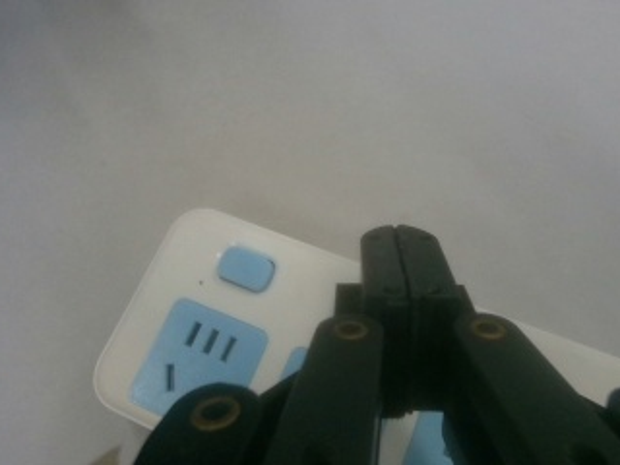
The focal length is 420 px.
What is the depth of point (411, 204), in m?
0.176
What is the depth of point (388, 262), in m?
0.089
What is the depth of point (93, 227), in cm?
17.8
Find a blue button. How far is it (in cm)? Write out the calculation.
Location: (245, 268)
Endpoints: (222, 258), (271, 278)
Span in pixels = √((271 - 222)² + (278 - 258)²) = 53 px
Physical span ≈ 1.8 cm
Depth = focal length · physical span / span in pixels = 420 · 1.8 / 53 = 14.3 cm
